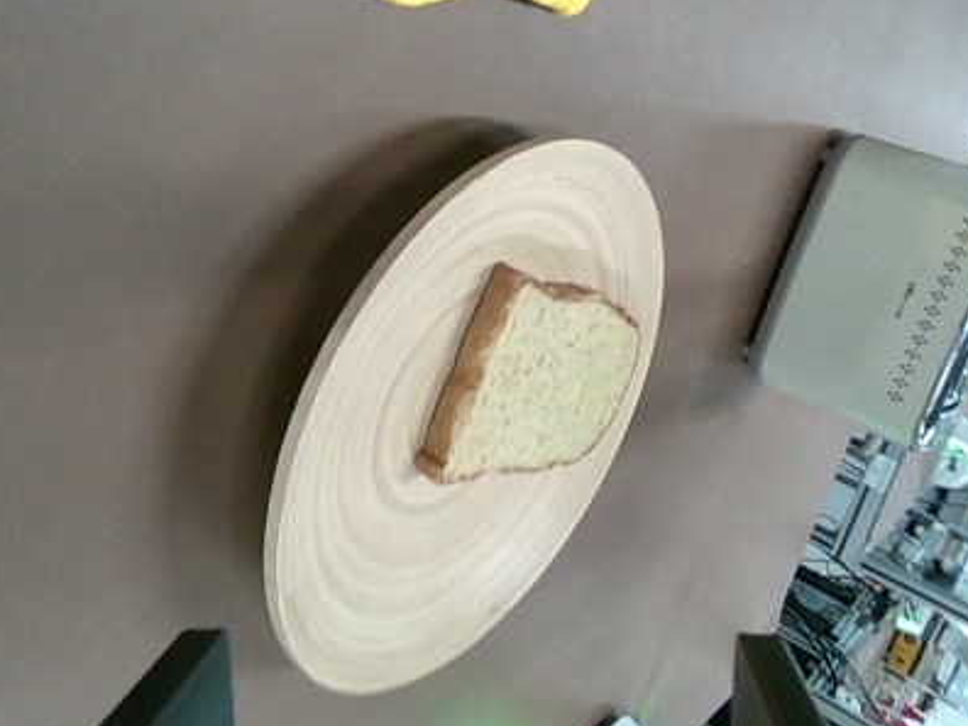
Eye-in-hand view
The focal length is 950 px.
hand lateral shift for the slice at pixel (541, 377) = right 0.4 inches
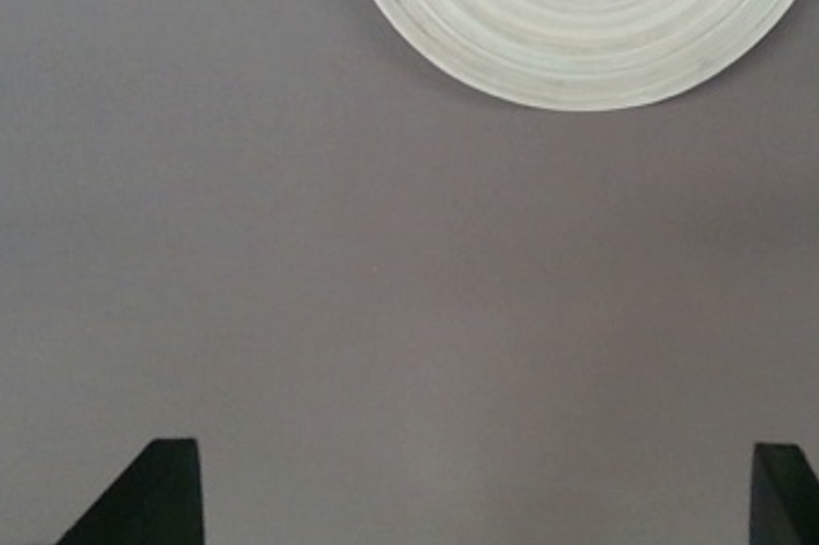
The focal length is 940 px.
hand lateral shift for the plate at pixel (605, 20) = right 2.1 inches
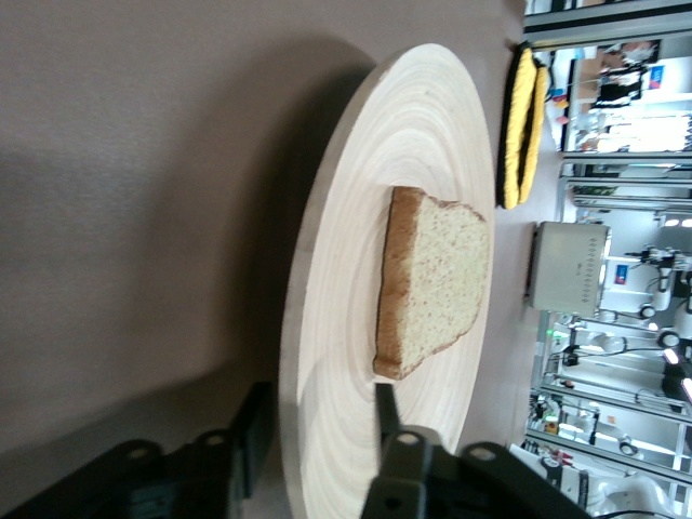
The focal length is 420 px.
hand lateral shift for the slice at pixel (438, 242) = right 2.7 inches
